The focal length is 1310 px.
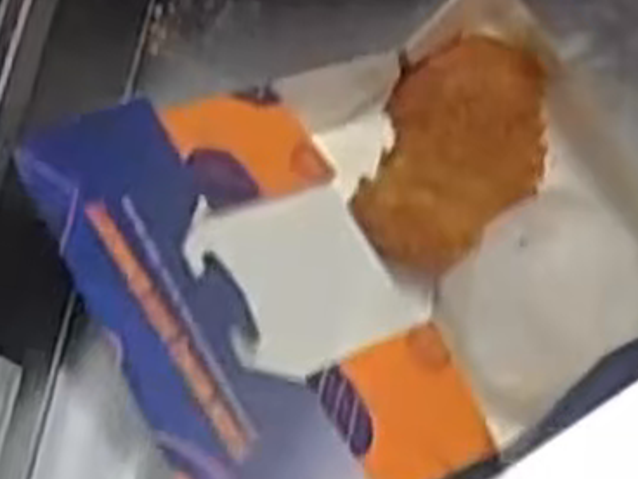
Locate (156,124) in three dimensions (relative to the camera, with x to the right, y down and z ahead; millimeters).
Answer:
(-59, -43, 495)

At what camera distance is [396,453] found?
1.565ft

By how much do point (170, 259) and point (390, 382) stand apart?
8.9 cm

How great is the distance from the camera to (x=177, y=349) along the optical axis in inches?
17.96

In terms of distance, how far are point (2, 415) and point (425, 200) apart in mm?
179

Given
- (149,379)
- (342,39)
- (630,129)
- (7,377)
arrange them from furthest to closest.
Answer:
1. (342,39)
2. (630,129)
3. (7,377)
4. (149,379)

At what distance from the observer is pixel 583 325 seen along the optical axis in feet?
1.620

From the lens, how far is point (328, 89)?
1.813 feet

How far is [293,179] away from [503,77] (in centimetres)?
11.3

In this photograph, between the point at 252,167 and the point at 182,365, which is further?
the point at 252,167

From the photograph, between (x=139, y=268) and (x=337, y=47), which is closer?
(x=139, y=268)

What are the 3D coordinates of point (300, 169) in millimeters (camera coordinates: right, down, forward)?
(-7, -27, 516)

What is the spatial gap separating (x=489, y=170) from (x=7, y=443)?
21.3 cm

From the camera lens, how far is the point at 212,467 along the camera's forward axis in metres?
0.445

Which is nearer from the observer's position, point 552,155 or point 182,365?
point 182,365

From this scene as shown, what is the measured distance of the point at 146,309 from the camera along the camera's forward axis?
46.3 centimetres

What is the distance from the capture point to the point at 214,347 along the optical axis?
45.7 centimetres

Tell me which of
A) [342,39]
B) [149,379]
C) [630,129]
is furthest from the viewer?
[342,39]

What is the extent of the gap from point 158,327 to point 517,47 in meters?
0.213

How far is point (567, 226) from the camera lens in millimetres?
507

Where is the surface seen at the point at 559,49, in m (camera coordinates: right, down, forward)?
(0.107, -0.085, 0.576)

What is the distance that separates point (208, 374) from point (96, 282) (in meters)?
0.051

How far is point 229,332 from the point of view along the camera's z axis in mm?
457
